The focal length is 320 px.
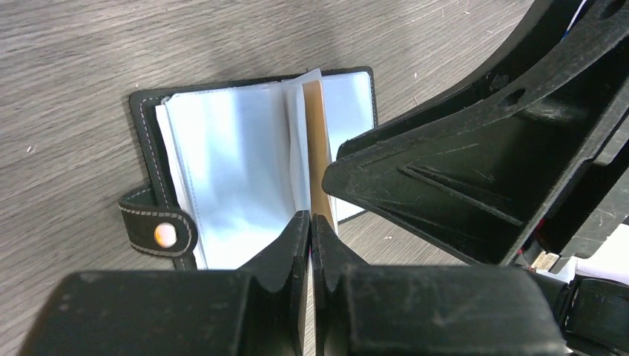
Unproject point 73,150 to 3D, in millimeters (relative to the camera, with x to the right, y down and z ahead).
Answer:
(-102, -12, 134)

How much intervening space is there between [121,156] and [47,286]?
0.063 metres

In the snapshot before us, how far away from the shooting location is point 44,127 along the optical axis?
0.127 metres

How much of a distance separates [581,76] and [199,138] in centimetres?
15.5

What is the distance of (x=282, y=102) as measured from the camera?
18.4 centimetres

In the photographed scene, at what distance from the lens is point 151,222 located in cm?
13.9

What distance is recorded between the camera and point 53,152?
13.0 cm

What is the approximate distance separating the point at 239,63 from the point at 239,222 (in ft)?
0.286

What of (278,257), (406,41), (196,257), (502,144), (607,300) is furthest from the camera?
(607,300)

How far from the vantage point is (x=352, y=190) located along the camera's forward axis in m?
0.143

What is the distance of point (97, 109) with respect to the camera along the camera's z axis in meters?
0.137

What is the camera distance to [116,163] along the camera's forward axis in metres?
0.145

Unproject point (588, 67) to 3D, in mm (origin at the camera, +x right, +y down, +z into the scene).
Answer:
(85, -34, 98)

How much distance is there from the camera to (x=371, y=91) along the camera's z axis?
0.233 metres

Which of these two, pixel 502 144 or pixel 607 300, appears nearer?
pixel 502 144

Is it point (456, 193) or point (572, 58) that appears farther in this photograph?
point (456, 193)

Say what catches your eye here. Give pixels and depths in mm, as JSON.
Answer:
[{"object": "card holder", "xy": [143, 142], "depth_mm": 149}]

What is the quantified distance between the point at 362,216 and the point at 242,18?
16.0 centimetres
